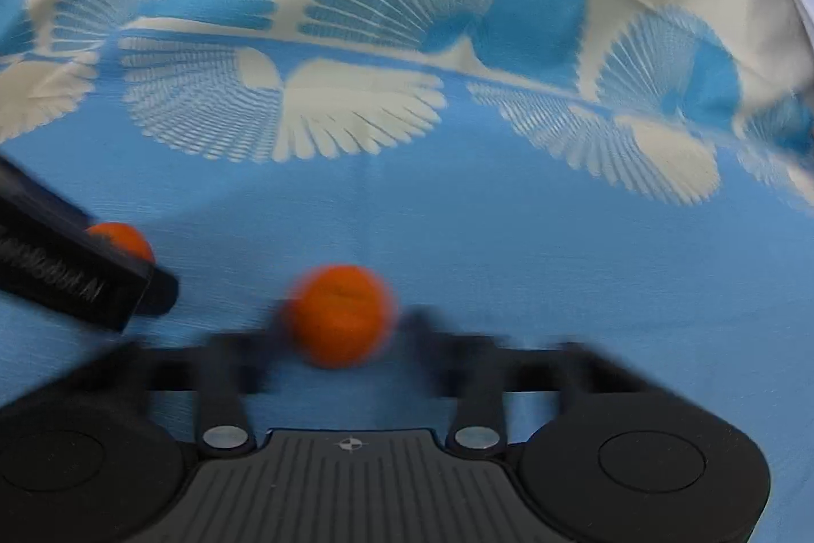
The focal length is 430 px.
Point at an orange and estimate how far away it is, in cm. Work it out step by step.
Location: (342, 310)
Opposite edges: (289, 316), (392, 316)
Apparent size = 392 − 289 = 103 px
Actual size ≈ 3.2 cm
Distance from the camera = focal length × actual size / apparent size = 430 × 3.2 / 103 = 13.4 cm
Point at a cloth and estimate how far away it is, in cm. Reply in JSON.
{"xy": [510, 72], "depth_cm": 35.3}
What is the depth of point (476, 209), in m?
0.22
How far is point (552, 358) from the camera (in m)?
0.08
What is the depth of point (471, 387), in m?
0.07
